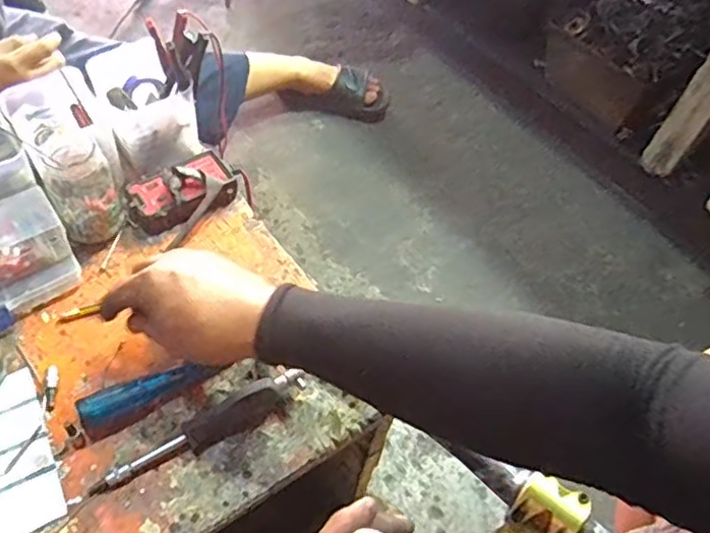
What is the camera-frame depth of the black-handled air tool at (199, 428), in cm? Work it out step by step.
Opposite edges: (89, 496), (305, 373)
Actual span across the line of sight ≈ 20.5 cm
Apparent span = sqrt((305 - 89)^2 + (496 - 373)^2) = 249 px
Focal length ≈ 630 px
Depth = focal length * actual span / apparent span = 630 * 20.5 / 249 = 51.9 cm
